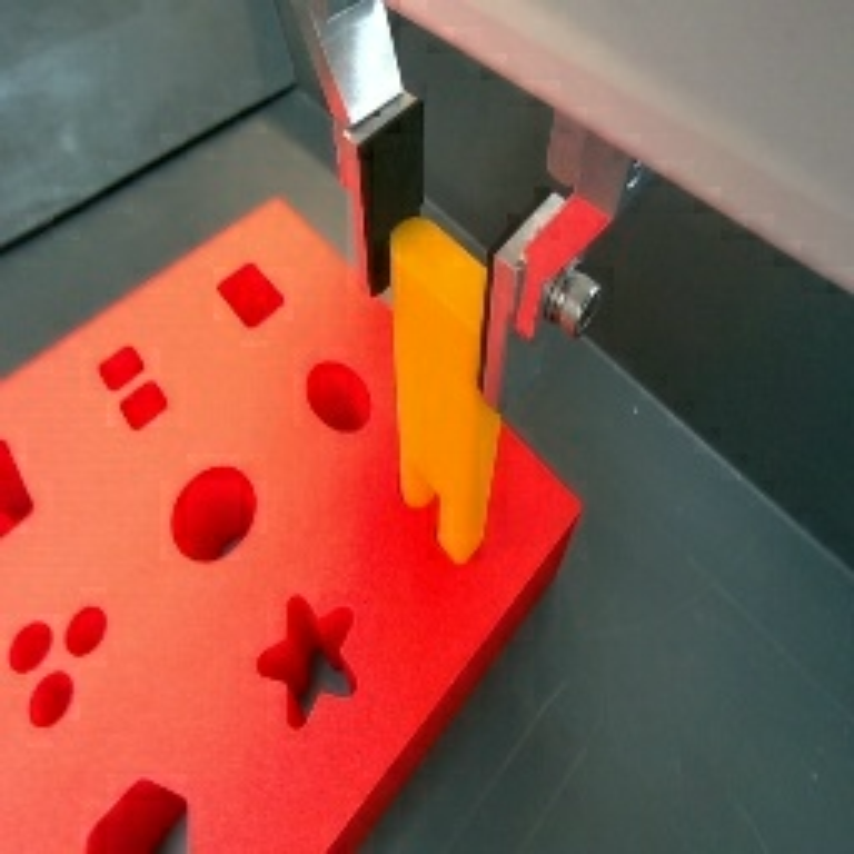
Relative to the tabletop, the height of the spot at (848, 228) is 21.1 cm.
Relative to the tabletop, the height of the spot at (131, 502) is 4.9 cm.
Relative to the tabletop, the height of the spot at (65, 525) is 4.9 cm.
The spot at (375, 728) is 4.8 cm above the tabletop.
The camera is 24.7 cm above the tabletop.
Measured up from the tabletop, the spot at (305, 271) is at 4.9 cm.
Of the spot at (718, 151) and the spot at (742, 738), the spot at (718, 151) is higher.
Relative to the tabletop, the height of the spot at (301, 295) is 4.9 cm.
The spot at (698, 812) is 0.0 cm above the tabletop.
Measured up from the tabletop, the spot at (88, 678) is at 4.9 cm.
